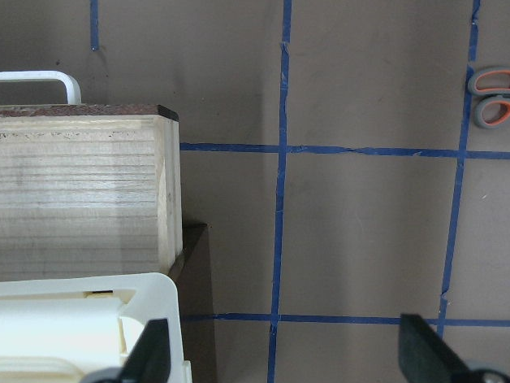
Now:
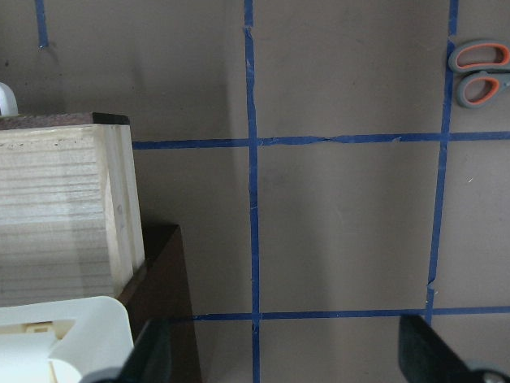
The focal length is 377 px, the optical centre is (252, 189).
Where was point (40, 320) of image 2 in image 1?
[101, 289]
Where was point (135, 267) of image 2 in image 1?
[176, 254]
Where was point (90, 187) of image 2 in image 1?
[138, 177]
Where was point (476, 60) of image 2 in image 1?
[493, 85]
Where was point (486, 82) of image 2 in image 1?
[501, 105]
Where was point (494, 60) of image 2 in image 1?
[509, 86]
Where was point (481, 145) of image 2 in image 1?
[496, 164]
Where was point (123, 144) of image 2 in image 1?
[174, 138]
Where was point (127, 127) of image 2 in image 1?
[177, 124]
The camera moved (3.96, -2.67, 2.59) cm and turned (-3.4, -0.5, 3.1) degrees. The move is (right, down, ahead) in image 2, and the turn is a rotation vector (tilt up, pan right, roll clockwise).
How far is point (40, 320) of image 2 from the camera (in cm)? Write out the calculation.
In image 1: (101, 289)
Lens distortion: small
With the camera's turn undone = (101, 289) rotated by (3.4, 0.5, -3.1) degrees = (112, 273)
Parallax in x = 112 - 40 = 72 px
Pixels from centre = 112 - 252 = -140 px
Depth = (focal length · move right - pixels from centre · move ahead) / parallax = (377 · 3.96 - (-140) · 2.59) / 72 = (1492.92 - (-362.6)) / 72 = 1855.52 / 72 = 25.8 cm
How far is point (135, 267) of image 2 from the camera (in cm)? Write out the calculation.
In image 1: (176, 254)
Lens distortion: small
With the camera's turn undone = (176, 254) rotated by (3.4, 0.5, -3.1) degrees = (183, 235)
Parallax in x = 183 - 135 = 48 px
Pixels from centre = 183 - 252 = -69 px
Depth = (focal length · move right - pixels from centre · move ahead) / parallax = (377 · 3.96 - (-69) · 2.59) / 48 = (1492.92 - (-178.71)) / 48 = 1671.63 / 48 = 34.8 cm
